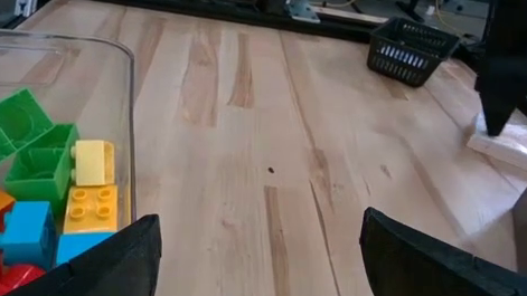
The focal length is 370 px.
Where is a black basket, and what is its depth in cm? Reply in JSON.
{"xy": [405, 60], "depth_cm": 52.5}
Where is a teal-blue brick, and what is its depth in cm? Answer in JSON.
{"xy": [27, 240], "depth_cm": 20.1}
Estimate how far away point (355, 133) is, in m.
0.412
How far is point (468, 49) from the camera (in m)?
0.650
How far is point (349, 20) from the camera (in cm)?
67.0
